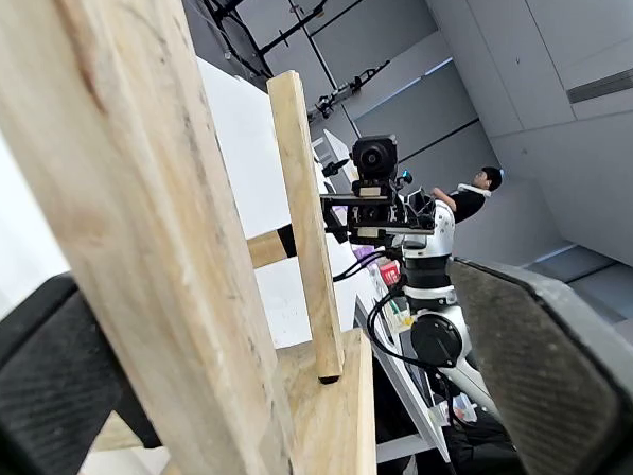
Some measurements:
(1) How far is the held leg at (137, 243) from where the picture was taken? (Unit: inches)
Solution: approximately 2.3 inches
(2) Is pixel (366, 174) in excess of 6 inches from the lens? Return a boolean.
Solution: true
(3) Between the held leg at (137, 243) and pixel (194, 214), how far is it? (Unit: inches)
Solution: approximately 0.5 inches
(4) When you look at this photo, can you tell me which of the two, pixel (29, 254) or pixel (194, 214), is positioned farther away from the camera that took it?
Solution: pixel (29, 254)
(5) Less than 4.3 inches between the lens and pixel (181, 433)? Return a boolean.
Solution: true
